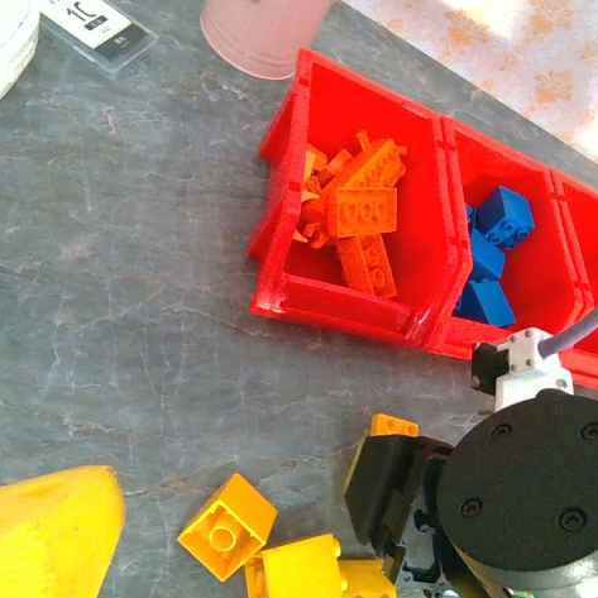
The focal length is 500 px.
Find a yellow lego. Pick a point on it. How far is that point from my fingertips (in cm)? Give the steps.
Where the fingertips would meet: at (361, 488), depth ≈ 9.4 cm
Yellow lego: at (233, 524), depth ≈ 24.4 cm
Forward = object depth - fingertip depth = 24.4 - 9.4 = 15.0 cm
Right of the fingertips ≈ -6.1 cm
Down from the fingertips ≈ 7.3 cm
Straight-line distance = √(forward² + right² + down²) = √(15.0² + (-6.1)² + 7.3²) = 17.8 cm
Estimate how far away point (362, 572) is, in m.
0.276
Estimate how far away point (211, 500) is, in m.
0.246
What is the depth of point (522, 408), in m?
0.153
